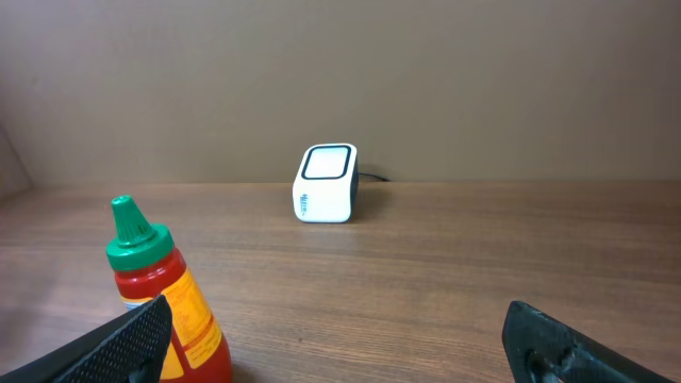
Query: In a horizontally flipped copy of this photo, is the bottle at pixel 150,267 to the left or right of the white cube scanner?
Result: Right.
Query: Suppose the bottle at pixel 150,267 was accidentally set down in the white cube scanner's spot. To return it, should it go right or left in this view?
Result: Left.
